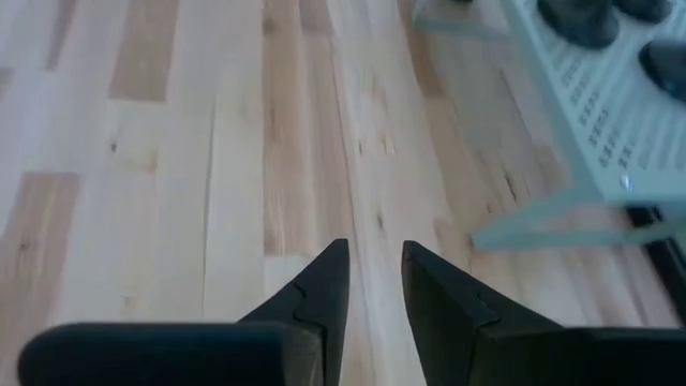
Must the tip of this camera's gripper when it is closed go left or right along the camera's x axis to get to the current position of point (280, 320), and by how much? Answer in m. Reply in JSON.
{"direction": "left", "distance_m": 0.021}

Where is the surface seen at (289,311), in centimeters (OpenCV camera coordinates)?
(-0.9, 2.1, 6.2)

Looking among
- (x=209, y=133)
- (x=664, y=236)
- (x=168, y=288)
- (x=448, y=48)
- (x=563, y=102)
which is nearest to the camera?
(x=563, y=102)

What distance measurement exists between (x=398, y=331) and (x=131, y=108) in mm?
296

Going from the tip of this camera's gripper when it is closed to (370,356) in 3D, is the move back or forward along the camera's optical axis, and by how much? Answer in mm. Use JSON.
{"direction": "forward", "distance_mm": 154}

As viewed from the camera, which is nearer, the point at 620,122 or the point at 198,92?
the point at 620,122

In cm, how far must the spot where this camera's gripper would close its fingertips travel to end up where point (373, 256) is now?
19.3

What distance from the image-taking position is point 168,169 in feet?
0.949

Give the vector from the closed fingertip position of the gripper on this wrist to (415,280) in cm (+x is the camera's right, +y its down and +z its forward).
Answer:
(0.8, 0.4, -2.0)

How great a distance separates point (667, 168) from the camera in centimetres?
22.2

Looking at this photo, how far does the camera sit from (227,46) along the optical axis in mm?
360

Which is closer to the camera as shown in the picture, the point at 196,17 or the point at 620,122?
the point at 620,122

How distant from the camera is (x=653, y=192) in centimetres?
20.9

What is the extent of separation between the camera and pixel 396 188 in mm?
334

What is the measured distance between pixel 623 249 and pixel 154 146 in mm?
473

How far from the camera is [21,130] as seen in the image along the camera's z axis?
0.275 metres

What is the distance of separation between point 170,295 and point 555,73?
12.32 inches

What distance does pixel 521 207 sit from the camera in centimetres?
35.8

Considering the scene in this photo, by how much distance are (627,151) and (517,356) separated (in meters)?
0.238

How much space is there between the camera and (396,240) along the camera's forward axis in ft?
1.016

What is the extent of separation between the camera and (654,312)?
1.119ft

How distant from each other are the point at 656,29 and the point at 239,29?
39.2cm

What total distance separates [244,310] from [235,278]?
0.083ft

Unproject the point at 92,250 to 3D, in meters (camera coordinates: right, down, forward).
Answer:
(-0.181, 0.040, 0.250)

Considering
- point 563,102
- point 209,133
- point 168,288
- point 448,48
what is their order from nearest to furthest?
point 563,102 < point 168,288 < point 209,133 < point 448,48

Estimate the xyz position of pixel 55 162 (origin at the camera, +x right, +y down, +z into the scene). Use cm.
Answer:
(-22.5, -2.5, 27.1)

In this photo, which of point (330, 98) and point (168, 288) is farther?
point (330, 98)
